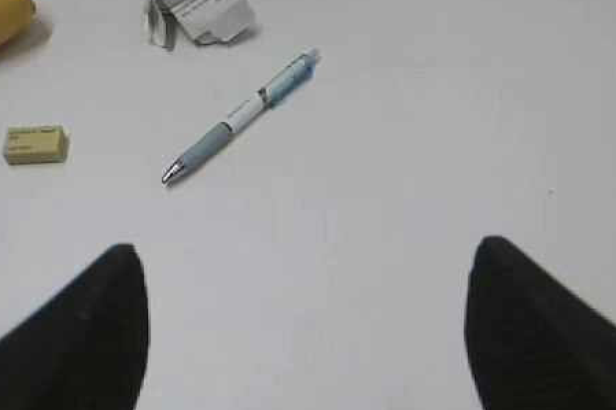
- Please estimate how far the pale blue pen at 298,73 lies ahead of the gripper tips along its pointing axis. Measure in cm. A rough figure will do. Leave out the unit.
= 33
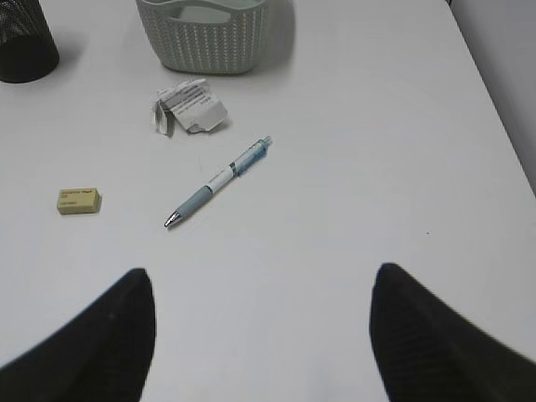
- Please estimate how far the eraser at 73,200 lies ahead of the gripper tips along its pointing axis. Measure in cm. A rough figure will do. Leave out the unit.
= 27
